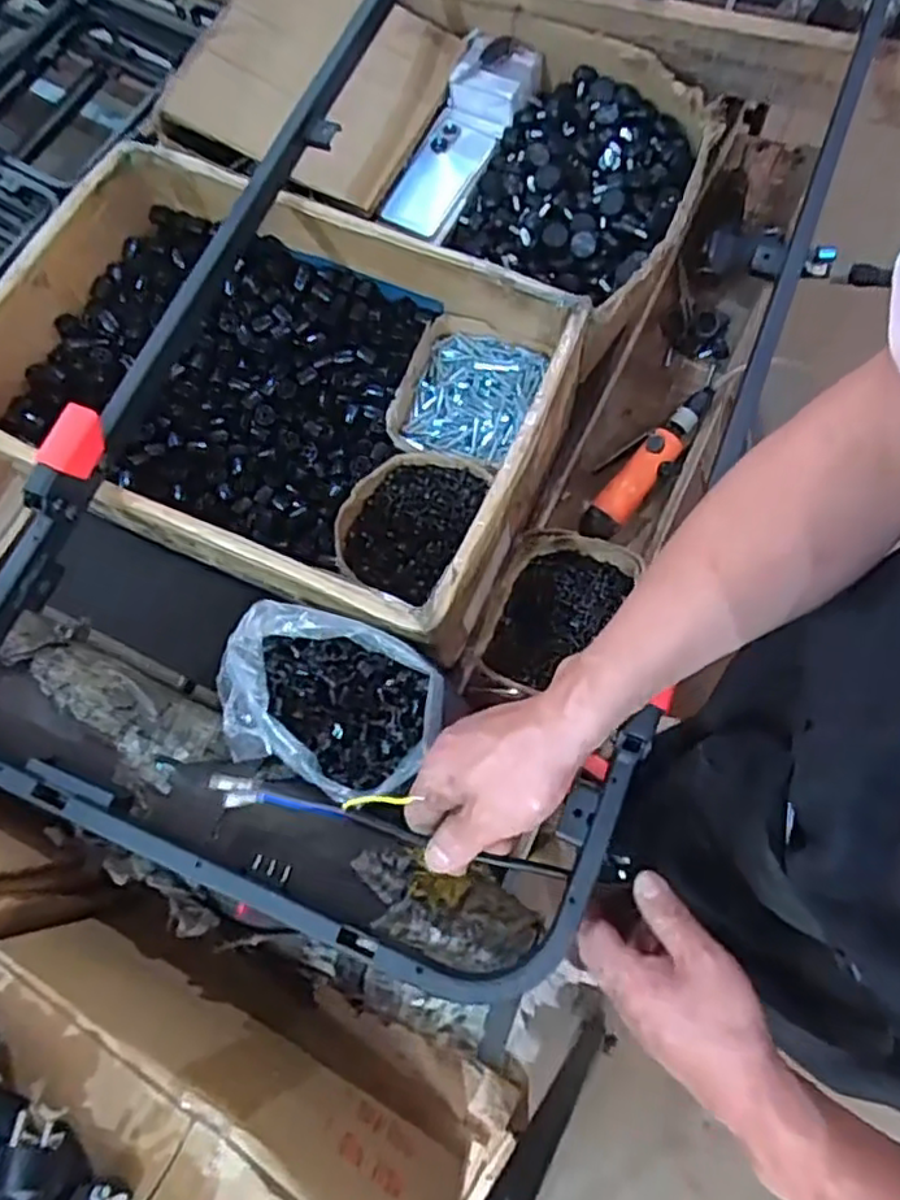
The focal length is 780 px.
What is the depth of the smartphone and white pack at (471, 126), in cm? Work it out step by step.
Edges: (515, 38), (414, 237)
Real size ≈ 25.5 cm
Size in the image = √((515 − 414)² + (237 − 38)²) = 223 px
Distance from the camera = focal length × real size ÷ size in the image = 780 × 25.5 ÷ 223 = 89.2 cm
